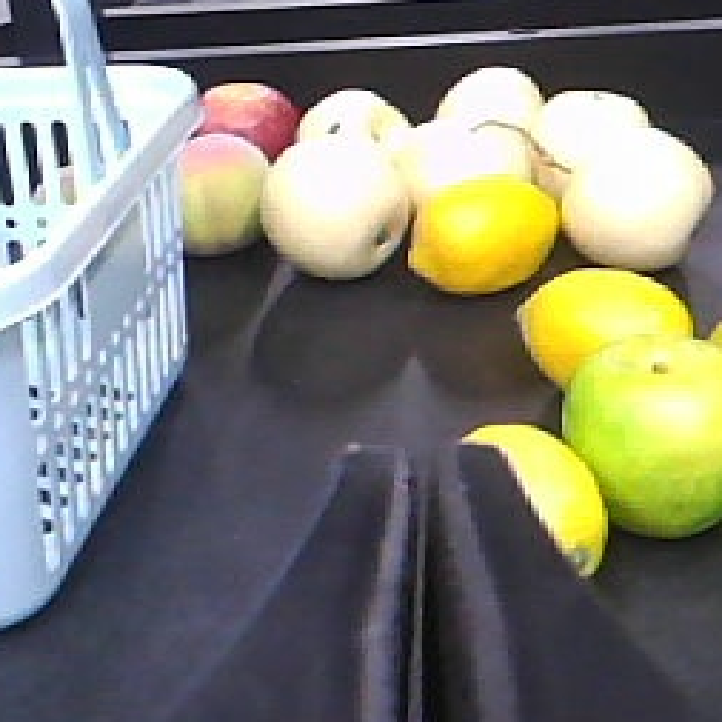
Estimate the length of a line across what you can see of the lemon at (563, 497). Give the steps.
True size ≈ 6.1 cm
Edge pixels: (502, 426), (603, 543)
Apparent size = √((603 - 502)² + (543 - 426)²) = 155 px
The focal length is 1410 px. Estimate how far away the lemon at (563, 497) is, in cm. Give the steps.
Distance from the camera = focal length × true size / apparent size = 1410 × 6.1 / 155 = 55.5 cm
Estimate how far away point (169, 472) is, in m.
0.65
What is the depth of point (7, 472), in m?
0.52
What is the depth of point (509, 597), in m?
0.09
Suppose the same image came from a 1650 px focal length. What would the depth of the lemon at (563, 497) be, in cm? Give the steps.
Distance from the camera = focal length × true size / apparent size = 1650 × 6.1 / 155 = 64.9 cm
